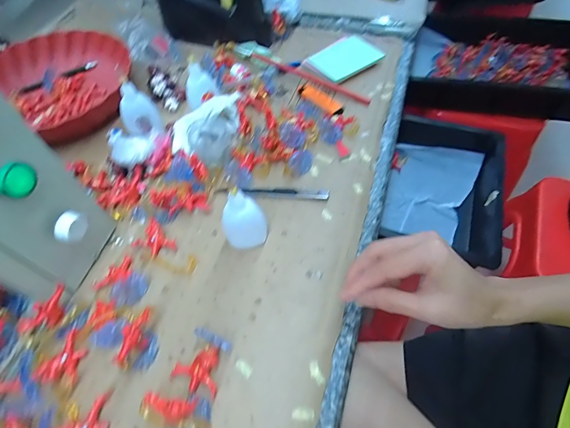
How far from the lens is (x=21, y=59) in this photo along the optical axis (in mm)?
572

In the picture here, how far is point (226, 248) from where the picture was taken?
385 millimetres

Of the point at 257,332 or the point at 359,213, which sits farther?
the point at 359,213

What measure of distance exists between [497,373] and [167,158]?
47.3 cm

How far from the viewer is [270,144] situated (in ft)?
1.473

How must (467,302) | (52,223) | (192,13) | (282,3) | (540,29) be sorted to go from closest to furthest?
(467,302), (52,223), (282,3), (192,13), (540,29)

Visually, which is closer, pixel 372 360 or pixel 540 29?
pixel 372 360

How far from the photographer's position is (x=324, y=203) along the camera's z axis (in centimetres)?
40.7

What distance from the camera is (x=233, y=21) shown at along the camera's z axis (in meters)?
0.595

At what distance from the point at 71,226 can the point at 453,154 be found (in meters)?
0.716

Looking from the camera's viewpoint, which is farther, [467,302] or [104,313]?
[104,313]

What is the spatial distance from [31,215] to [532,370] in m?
0.523

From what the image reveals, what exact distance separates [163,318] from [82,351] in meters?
0.078

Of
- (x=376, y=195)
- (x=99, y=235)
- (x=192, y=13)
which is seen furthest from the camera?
(x=192, y=13)

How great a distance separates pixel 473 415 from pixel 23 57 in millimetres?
832

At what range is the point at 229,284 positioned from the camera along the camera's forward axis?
0.361m

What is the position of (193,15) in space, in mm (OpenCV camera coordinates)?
(-183, -399, 689)

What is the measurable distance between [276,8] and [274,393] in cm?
59.4

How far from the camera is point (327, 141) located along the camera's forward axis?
1.506ft

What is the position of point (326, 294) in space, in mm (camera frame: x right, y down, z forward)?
(42, 82, 349)

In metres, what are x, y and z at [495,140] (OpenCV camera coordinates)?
(0.418, -0.146, 0.680)

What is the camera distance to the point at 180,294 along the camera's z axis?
14.20 inches

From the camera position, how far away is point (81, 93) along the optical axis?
552 millimetres
